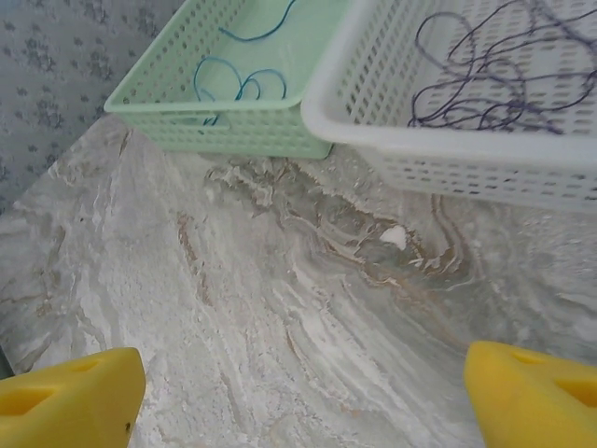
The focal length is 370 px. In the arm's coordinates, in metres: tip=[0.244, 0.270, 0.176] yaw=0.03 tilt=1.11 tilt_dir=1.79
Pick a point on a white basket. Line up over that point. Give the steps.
White basket: at (369, 74)
Where the gripper would land: (400, 431)
Gap right in the picture: about 0.030 m, ignoring height (the point only appears left of the landing spot because of the viewpoint)
Gap up in the picture: about 0.233 m
Picture right, in the arm's axes = (cos(yaw), sin(yaw)) = (cos(0.03), sin(0.03)) = (1.000, 0.030)
Picture up, in the arm's axes = (-sin(yaw), cos(yaw)) = (-0.030, 1.000)
Move = gap right * picture right + gap up * picture up = 0.030 * (1.000, 0.030) + 0.233 * (-0.030, 1.000) = (0.023, 0.234) m
Target = tip + move = (0.244, 0.270) + (0.023, 0.234) = (0.267, 0.504) m
Length of the move = sqrt(0.023^2 + 0.234^2) = 0.235 m
Lined up before moving (within 0.02 m)? 0.235 >= 0.02, so no
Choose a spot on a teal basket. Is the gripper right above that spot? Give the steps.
Teal basket: at (173, 111)
Where the gripper would land: (400, 431)
Gap right in the picture: about -0.154 m
Gap up in the picture: about 0.269 m
Picture right, in the arm's axes = (cos(yaw), sin(yaw)) = (cos(0.03), sin(0.03)) = (1.000, 0.030)
Picture up, in the arm's axes = (-sin(yaw), cos(yaw)) = (-0.030, 1.000)
Move = gap right * picture right + gap up * picture up = -0.154 * (1.000, 0.030) + 0.269 * (-0.030, 1.000) = (-0.162, 0.264) m
Target = tip + move = (0.244, 0.270) + (-0.162, 0.264) = (0.082, 0.534) m
Length of the move = sqrt((-0.162)^2 + 0.264^2) = 0.310 m
Lined up (within 0.02 m)? 0.310 >= 0.02, so no
